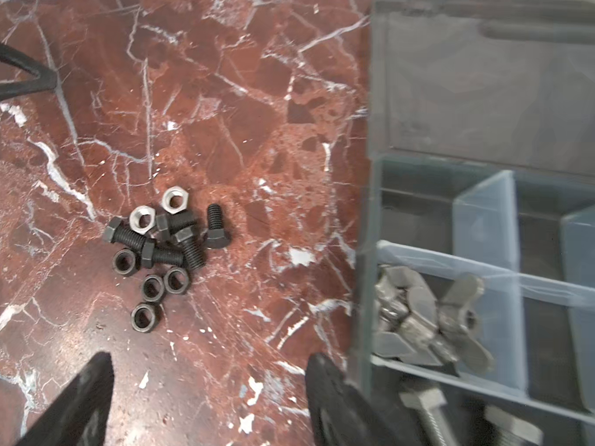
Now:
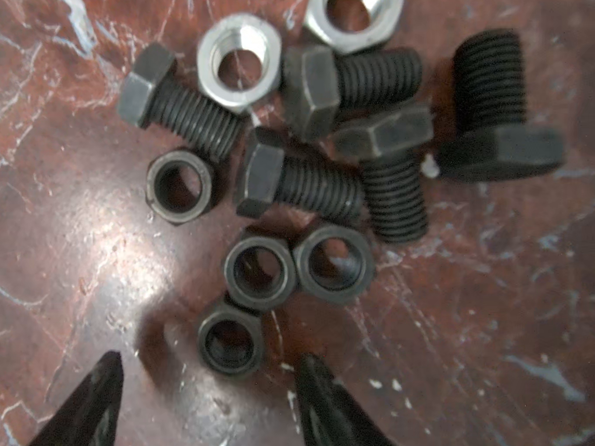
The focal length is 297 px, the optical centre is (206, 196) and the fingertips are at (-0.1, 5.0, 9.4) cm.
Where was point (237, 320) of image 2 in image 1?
[145, 307]
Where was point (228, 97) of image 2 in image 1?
[140, 230]
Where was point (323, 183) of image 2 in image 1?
[168, 253]
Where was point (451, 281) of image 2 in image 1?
[221, 284]
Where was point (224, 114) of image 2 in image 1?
[138, 235]
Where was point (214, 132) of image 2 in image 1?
[135, 241]
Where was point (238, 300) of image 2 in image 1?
[146, 300]
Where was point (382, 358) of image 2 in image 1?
[203, 319]
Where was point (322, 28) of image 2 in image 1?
[166, 207]
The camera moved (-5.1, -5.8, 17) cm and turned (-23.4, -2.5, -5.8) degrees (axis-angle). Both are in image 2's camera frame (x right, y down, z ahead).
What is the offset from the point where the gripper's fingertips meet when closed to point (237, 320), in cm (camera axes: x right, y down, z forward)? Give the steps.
Same point in image 1: (145, 307)
Lens distortion: small
With the camera's turn undone = (145, 307) rotated by (23.4, 2.5, 5.8) degrees = (157, 175)
Disparity in y = 175 - 320 = -145 px
Pixels from centre = 175 - 196 = -21 px
Depth = (focal length * move down - pixels from centre * move ahead) / disparity = (297 * (-5.8) - (-21) * 17) / (-145) = (-1722.6 - (-357)) / (-145) = -1365.6 / (-145) = 9.4 cm
Right of the camera: about 1.0 cm
Down from the camera: about 3.7 cm
From the fingertips = (right, down, depth) - fingertips = (1.0, 3.7, 9.4) - (-0.1, 5.0, 9.4) = (1.1, -1.3, 0.0) cm
Would closing now pinch that exact spot? maybe
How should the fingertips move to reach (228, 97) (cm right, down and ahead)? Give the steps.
Same point in image 1: (140, 230)
Lens distortion: small
With the camera's turn undone = (140, 230) rotated by (23.4, 2.5, 5.8) degrees = (154, 100)
Disparity in x = 154 - 228 = -74 px
Pixels from centre = 154 - 206 = -52 px
Depth = (focal length * move right - pixels from centre * move ahead) / disparity = (297 * (-5.1) - (-52) * 17) / (-74) = (-1514.7 - (-884)) / (-74) = -630.7 / (-74) = 8.5 cm
Right of the camera = (x - centre x) * depth / focal length = (228 - 206) * 8.5 / 297 = 0.6 cm
Down from the camera = (y - centre y) * depth / focal length = (97 - 196) * 8.5 / 297 = -2.8 cm
From the fingertips = (right, down, depth) - fingertips = (0.6, -2.8, 8.5) - (-0.1, 5.0, 9.4) = (0.7, -7.8, -0.9) cm
Would closing now pinch that exact spot? no
